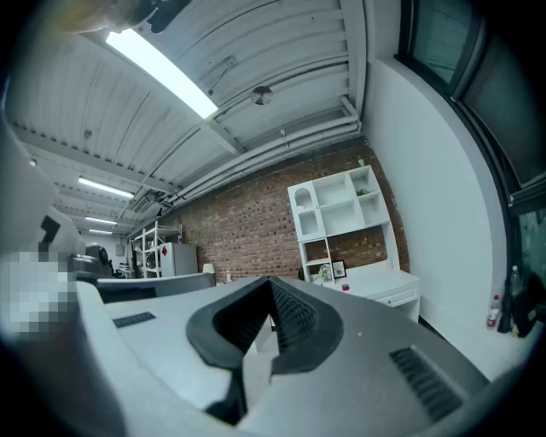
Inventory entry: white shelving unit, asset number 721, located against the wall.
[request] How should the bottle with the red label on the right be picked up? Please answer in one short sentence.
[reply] Grasp it gently around the middle and keep it upright.
[request] In terms of depth, which comes first from the camera: pixel (x=333, y=154) or pixel (x=357, y=271)?
[reply] That would be pixel (x=357, y=271).
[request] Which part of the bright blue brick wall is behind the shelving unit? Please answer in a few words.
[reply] The brick wall is reddish-brown, not blue.
[request] Can you tell me whether pixel (x=374, y=218) or pixel (x=379, y=270) is closer to the camera?
[reply] Should be pixel (x=379, y=270).
[request] Checking: how far is the desk at pixel (x=375, y=277) from my camera right now?
[reply] Estimated at 0.97 m.
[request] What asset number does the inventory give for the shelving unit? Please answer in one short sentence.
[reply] The asset number of the shelving unit is 721.
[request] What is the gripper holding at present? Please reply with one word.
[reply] Nothing
